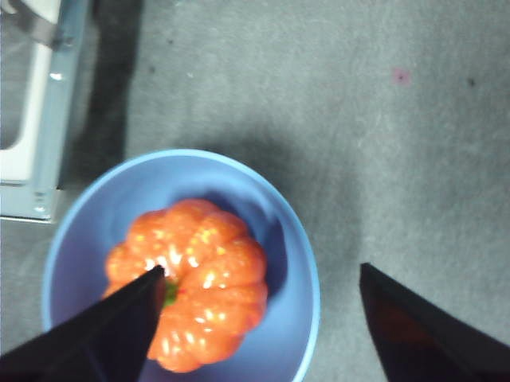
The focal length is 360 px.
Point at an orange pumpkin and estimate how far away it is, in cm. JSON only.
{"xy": [213, 263], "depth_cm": 16.2}
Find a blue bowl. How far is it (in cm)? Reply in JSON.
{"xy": [275, 352], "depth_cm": 17.9}
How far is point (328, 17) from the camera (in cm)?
22.1
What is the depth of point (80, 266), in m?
0.20
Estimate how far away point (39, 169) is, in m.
0.20
